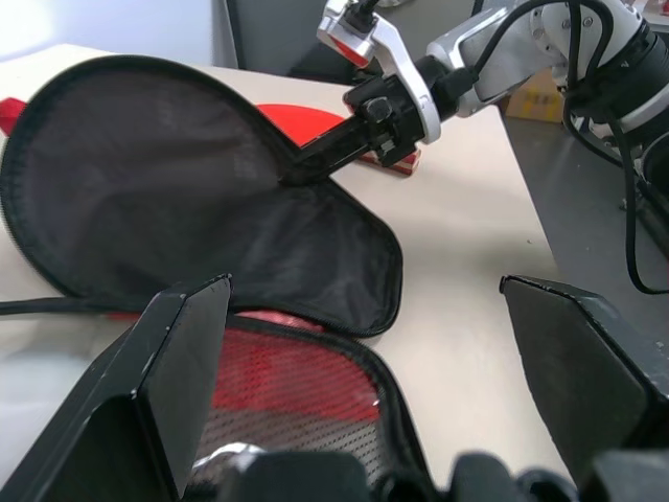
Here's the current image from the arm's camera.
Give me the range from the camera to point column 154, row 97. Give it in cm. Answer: 25.6 centimeters
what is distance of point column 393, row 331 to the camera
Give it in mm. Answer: 281 millimeters
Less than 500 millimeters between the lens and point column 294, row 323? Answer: Yes
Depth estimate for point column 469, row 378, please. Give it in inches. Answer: 10.2 inches
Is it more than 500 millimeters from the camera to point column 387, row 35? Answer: No
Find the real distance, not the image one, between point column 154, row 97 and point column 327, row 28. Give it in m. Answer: 0.116 meters
